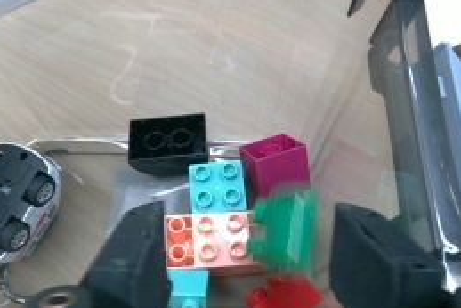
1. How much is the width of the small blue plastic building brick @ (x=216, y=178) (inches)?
1.2
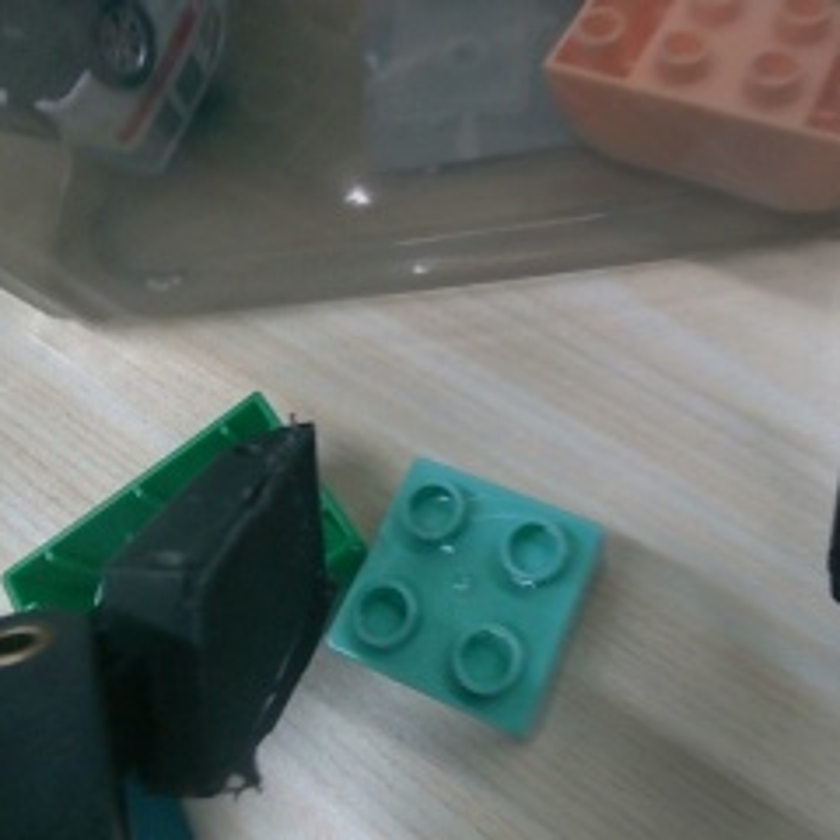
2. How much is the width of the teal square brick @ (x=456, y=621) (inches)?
1.2
